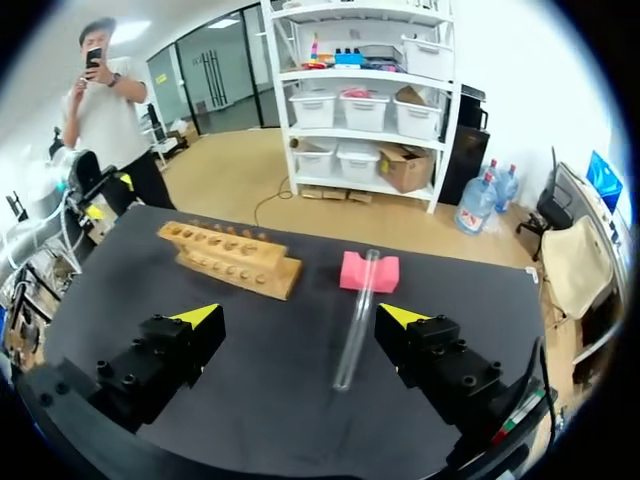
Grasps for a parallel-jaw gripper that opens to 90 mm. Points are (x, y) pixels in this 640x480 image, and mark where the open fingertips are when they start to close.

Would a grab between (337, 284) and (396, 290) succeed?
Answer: Yes

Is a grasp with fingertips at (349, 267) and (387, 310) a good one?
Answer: No

